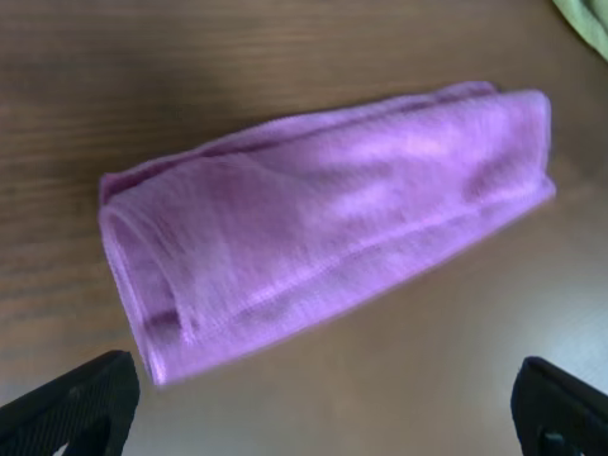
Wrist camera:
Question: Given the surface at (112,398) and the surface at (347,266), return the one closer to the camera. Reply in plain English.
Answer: Depth-wise, of the surface at (112,398) and the surface at (347,266), the nearer is the surface at (112,398).

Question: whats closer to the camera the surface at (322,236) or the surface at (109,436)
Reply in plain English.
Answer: Between the surface at (109,436) and the surface at (322,236), the nearer to the camera turns out to be the surface at (109,436).

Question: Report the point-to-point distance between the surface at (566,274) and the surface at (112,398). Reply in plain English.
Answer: The actual distance between the surface at (566,274) and the surface at (112,398) is close to 347 mm.

